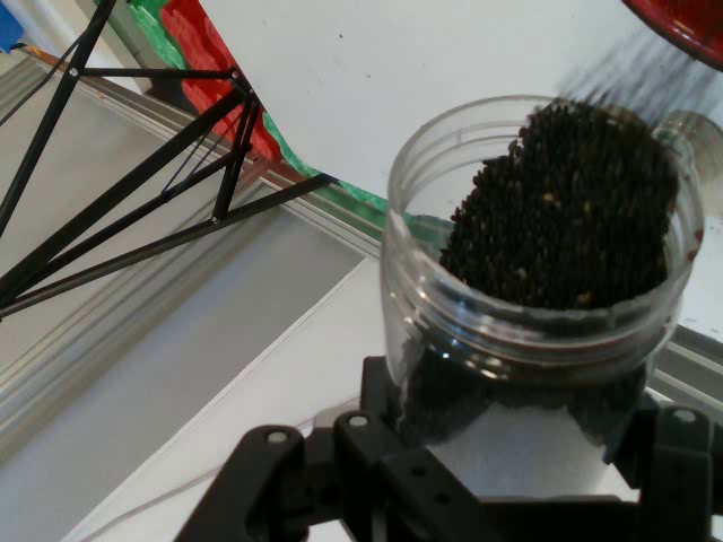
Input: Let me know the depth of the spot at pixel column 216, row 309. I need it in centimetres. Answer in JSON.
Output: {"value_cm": 102.1}
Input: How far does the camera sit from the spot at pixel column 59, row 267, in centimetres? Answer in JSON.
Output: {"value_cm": 86.2}
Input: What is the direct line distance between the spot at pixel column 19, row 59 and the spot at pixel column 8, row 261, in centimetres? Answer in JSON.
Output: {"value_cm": 135.7}
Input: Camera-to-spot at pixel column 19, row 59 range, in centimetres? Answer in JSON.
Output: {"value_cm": 242.3}
